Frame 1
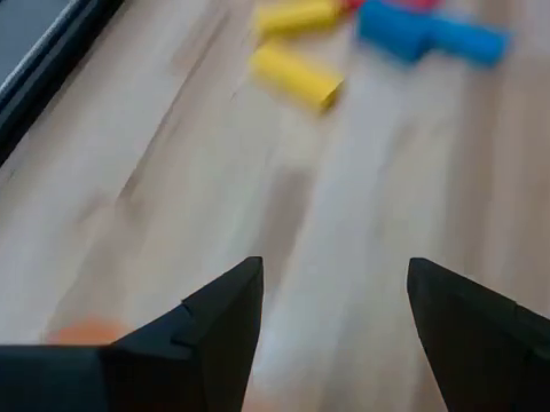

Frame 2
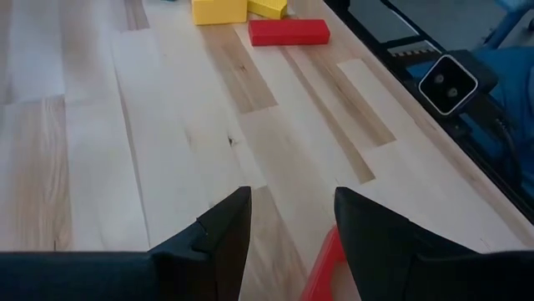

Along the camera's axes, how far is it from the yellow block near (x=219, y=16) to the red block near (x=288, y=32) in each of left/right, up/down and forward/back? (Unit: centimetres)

7.8 centimeters to the right / 2.3 centimeters down / 1.0 centimeters back.

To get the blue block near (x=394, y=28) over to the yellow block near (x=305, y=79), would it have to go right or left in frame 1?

Left.

